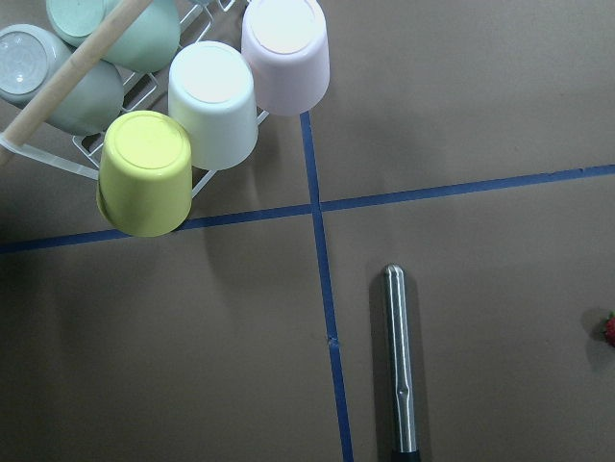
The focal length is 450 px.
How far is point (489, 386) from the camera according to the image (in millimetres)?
431

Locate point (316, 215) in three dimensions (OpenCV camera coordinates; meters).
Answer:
(0.009, -0.019, 0.448)

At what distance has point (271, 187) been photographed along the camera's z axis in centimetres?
45.2

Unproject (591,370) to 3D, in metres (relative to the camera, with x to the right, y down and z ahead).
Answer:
(0.273, 0.131, 0.429)

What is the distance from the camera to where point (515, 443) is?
0.43 meters

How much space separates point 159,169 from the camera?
301mm

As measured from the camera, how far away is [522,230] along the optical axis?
1.441 ft

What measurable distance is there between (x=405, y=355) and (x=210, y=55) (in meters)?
0.31

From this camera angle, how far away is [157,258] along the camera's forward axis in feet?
1.48

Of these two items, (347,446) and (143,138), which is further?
(347,446)

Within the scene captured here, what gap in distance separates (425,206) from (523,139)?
119mm

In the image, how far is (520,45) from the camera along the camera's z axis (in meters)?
0.45

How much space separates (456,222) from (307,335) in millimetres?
184

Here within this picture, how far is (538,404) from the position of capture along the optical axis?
1.406 ft

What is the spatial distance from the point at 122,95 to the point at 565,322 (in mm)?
460

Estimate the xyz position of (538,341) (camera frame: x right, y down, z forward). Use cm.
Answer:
(22.3, 10.4, 43.2)

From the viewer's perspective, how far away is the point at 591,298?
0.43 metres

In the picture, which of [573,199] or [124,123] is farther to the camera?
[573,199]

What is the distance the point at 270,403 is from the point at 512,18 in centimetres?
45.6

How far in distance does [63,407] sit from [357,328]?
30.4 centimetres

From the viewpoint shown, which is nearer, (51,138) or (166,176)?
(166,176)
